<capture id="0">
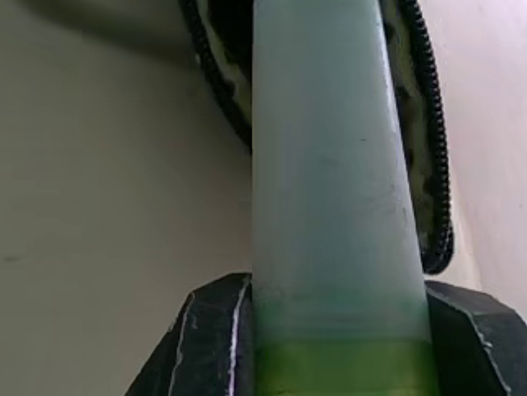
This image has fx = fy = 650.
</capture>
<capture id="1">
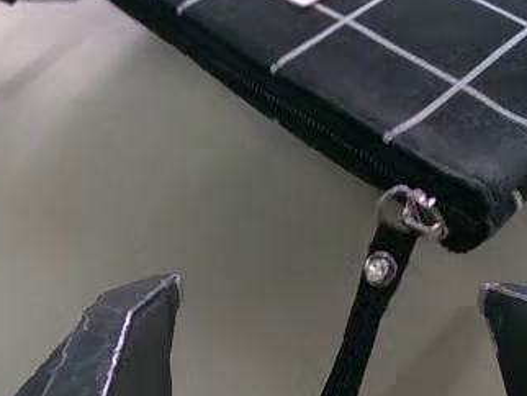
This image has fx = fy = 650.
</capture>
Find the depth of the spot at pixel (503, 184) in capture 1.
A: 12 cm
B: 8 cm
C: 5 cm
A
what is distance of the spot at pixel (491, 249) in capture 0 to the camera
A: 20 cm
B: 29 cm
B
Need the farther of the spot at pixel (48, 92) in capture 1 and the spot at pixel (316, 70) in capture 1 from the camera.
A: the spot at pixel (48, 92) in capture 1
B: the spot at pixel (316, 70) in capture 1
A
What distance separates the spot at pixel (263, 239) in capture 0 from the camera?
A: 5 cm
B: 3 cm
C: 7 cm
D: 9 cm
D
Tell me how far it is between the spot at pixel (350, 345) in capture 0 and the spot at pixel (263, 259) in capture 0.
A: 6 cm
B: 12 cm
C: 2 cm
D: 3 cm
C
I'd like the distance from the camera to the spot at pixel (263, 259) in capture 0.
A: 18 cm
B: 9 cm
B
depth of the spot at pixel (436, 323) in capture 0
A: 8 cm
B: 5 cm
A
